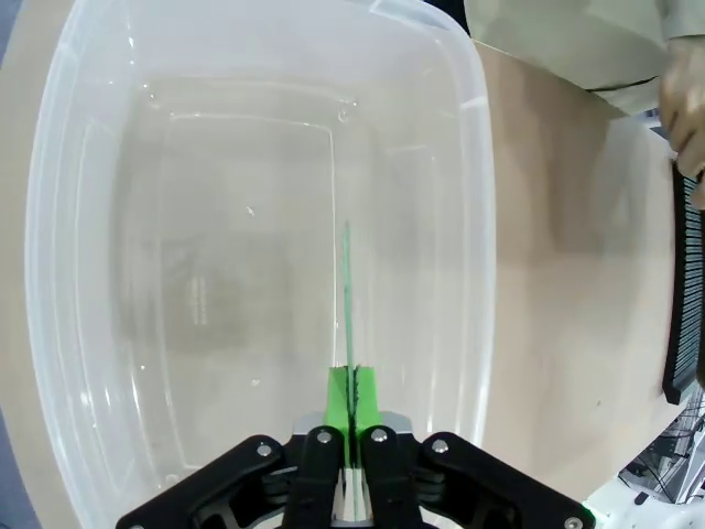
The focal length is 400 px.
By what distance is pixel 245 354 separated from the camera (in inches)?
9.68

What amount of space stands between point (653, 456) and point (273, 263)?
217.2 centimetres

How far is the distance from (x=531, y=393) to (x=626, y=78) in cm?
38.3

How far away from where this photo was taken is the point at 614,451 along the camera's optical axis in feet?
1.652

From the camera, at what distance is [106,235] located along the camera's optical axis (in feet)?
0.668

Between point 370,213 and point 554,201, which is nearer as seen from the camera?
point 370,213

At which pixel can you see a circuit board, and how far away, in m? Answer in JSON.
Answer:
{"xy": [345, 292], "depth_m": 0.265}

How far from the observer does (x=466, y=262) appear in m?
0.203

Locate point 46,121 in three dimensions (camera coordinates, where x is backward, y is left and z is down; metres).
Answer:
(-0.119, 0.124, -0.060)

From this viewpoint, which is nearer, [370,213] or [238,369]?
[238,369]

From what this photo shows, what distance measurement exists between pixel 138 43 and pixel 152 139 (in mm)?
63

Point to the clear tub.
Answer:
(479, 219)

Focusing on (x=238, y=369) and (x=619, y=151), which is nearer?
(x=238, y=369)

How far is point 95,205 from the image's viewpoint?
0.652 feet

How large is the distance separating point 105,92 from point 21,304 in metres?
0.135

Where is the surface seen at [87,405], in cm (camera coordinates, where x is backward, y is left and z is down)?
(-20.1, 16.6, 8.5)

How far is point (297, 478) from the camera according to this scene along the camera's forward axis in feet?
0.316

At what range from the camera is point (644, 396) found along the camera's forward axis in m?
0.536

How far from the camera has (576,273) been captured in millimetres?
394
